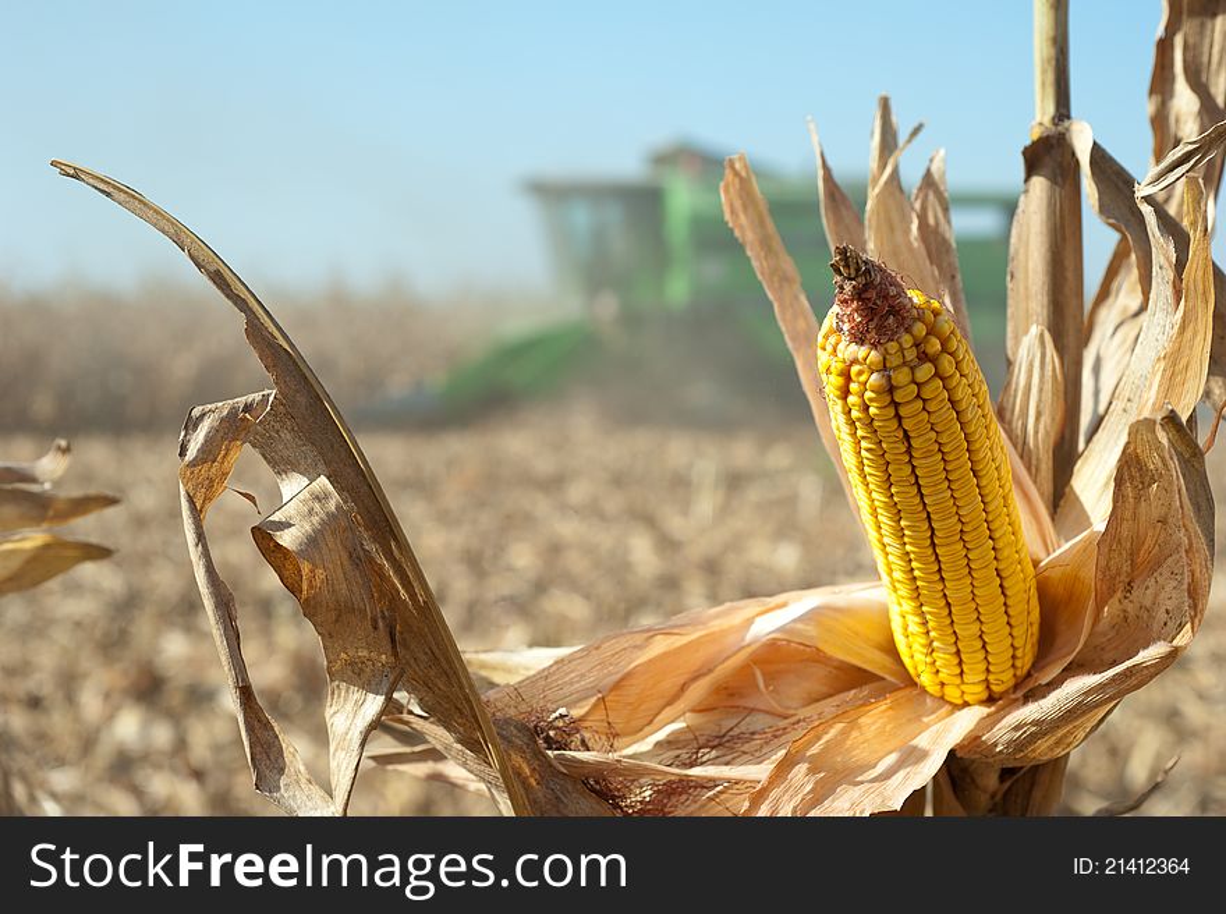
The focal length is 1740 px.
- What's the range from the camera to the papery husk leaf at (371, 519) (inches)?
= 24
